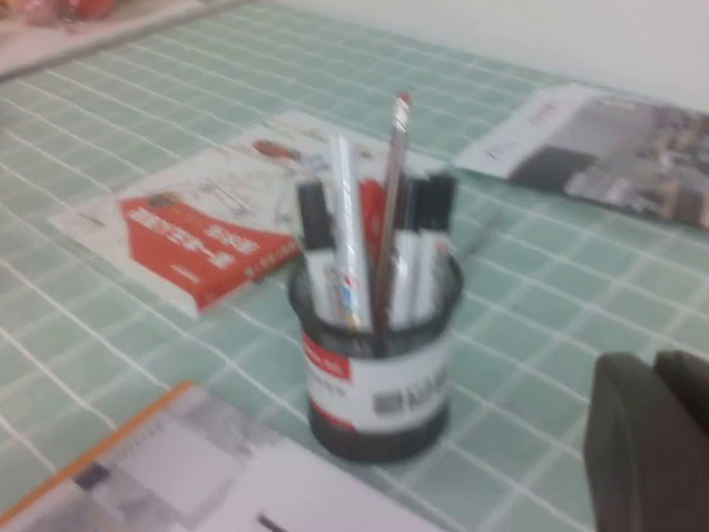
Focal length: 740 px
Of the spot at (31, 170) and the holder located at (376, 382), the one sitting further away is the spot at (31, 170).
